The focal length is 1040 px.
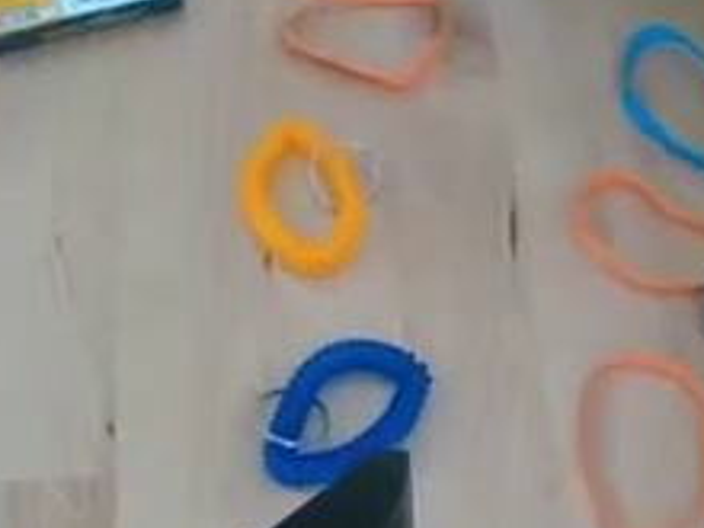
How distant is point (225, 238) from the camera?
0.370 m

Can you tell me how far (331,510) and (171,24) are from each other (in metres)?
0.347

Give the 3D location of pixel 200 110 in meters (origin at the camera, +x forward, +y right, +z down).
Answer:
(0.393, -0.054, -0.056)

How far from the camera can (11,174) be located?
0.380 m

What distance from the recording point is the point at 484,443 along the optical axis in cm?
33.9

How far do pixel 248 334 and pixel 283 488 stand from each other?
54mm

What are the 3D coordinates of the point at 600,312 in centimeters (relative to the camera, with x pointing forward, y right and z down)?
(36.1, 8.8, 1.7)

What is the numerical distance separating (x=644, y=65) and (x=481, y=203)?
0.095 m

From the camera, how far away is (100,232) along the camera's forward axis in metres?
0.370

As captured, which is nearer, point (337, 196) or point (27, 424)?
point (27, 424)

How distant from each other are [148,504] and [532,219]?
165mm

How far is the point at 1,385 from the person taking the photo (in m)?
0.345

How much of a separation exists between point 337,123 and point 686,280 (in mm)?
141

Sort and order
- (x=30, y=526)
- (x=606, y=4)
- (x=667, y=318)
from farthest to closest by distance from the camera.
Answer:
(x=606, y=4) → (x=667, y=318) → (x=30, y=526)

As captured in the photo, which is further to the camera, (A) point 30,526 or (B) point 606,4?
(B) point 606,4

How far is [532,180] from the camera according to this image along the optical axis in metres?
0.384

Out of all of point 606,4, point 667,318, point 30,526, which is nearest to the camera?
point 30,526

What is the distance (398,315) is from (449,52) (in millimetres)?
114

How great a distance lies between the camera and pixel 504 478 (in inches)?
13.13

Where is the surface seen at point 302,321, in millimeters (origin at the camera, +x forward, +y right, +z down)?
(357, -16, 20)

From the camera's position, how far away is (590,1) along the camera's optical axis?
423 millimetres

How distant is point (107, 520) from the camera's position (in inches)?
12.84

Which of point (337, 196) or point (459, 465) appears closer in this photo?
point (459, 465)
